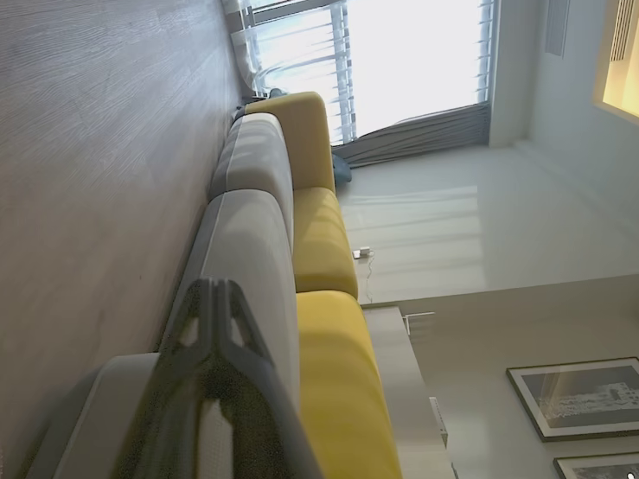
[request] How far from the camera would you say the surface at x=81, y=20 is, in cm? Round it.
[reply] 95 cm or so.
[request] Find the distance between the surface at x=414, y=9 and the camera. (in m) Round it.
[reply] Depth: 3.68 m.
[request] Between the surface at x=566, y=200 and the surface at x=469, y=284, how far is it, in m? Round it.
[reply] About 1.40 m apart.
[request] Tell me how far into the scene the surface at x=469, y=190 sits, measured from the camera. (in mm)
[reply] Somewhere near 3630 mm.
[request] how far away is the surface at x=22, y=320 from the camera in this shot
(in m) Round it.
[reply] The depth is 0.61 m.
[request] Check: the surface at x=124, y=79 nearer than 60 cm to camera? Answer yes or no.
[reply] No
